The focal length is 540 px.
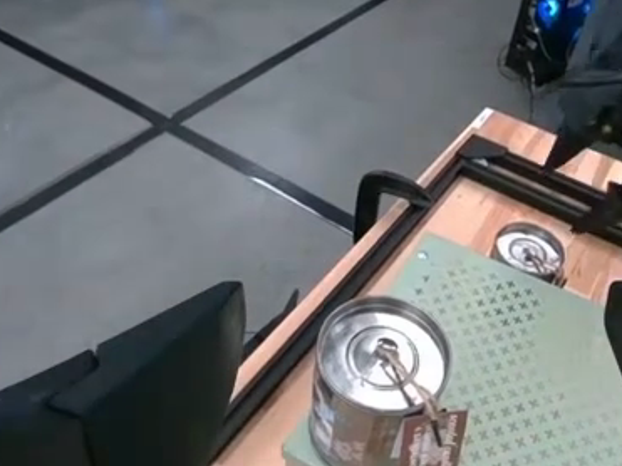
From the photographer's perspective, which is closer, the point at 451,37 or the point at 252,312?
the point at 252,312

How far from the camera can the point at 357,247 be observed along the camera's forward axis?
0.66m

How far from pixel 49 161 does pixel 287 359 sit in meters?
1.86

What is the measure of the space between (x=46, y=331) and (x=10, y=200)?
615 millimetres

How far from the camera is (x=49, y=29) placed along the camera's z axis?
9.455 ft

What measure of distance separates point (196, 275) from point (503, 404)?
145.0 centimetres

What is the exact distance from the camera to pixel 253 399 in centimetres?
53.6

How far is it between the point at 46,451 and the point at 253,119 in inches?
92.78

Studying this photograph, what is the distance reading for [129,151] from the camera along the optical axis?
2183mm

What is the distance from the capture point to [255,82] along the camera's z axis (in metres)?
2.57

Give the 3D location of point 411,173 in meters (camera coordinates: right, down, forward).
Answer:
(0.402, -0.237, 2.128)

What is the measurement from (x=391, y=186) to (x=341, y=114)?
176.4cm

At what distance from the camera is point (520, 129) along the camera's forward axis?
87.4 cm

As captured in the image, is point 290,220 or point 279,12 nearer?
point 290,220

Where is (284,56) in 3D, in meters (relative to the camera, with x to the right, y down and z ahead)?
(-0.131, -0.898, 2.770)

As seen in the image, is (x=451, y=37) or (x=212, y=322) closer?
(x=212, y=322)

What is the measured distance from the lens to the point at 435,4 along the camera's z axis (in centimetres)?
332.1

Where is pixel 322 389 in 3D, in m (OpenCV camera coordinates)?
(0.007, 0.086, 0.302)

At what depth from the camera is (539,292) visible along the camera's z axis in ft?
1.48

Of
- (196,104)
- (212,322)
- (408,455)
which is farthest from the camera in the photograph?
(196,104)

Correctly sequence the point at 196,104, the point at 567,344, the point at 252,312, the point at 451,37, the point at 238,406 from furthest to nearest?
1. the point at 451,37
2. the point at 196,104
3. the point at 252,312
4. the point at 238,406
5. the point at 567,344

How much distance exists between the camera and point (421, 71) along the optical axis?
2.71 meters

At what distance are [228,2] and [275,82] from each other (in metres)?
0.95
